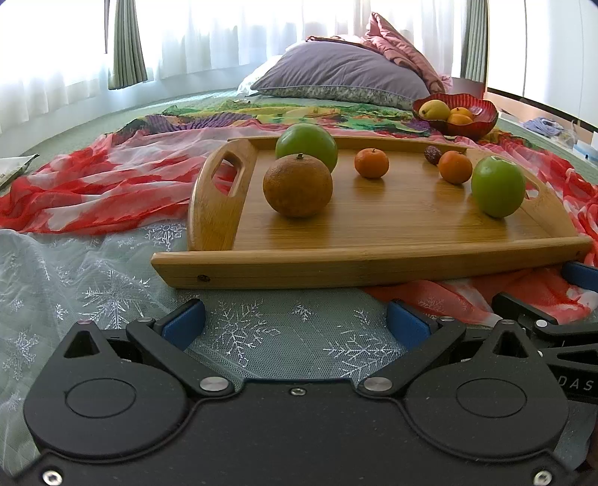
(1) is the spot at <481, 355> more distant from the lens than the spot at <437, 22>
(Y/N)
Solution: N
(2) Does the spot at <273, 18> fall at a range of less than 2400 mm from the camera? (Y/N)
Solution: Y
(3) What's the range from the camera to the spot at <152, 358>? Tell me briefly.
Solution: The camera is 68 mm from the spot at <152, 358>.
